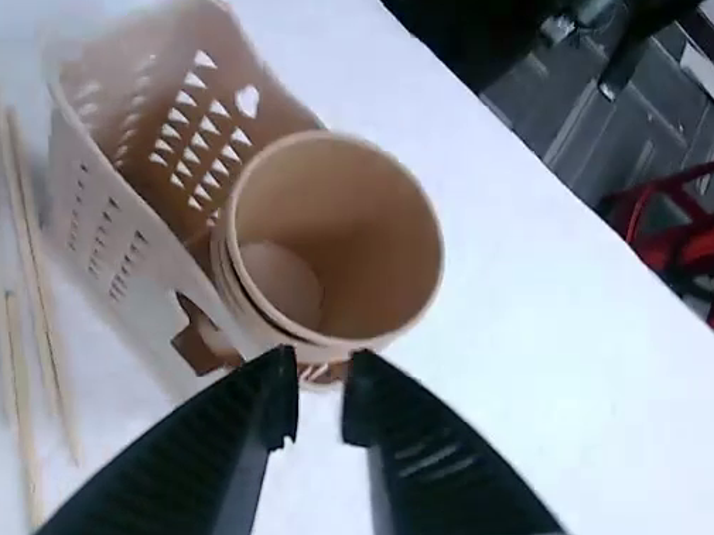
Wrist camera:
<question>Could you estimate how far the surface at <669, 242> is from the camera?
(1) 13 inches (2) 54 inches (3) 27 inches (4) 111 inches</question>
<answer>2</answer>
<question>quick q: the surface at <332, 164> farther from cam than the surface at <255, 4>?
(1) Yes (2) No</question>
<answer>2</answer>
<question>What depth does the camera see the surface at <618, 140> at?
(1) 141 inches (2) 31 inches (3) 66 inches</question>
<answer>3</answer>
<question>Tell me the distance between the camera and the surface at <594, 308>.
(1) 14 inches (2) 20 inches</question>
<answer>2</answer>
<question>Work out how far the surface at <494, 273> is from the camera's viewpoint.
(1) 45 inches (2) 70 inches (3) 29 inches (4) 18 inches</question>
<answer>4</answer>
<question>Judge whether the surface at <543, 136> lies more than 100 inches away from the camera.
(1) Yes (2) No</question>
<answer>2</answer>
<question>Determine the distance from the surface at <669, 242> to the surface at <543, 136>.
(1) 43 inches (2) 15 inches (3) 26 inches</question>
<answer>2</answer>
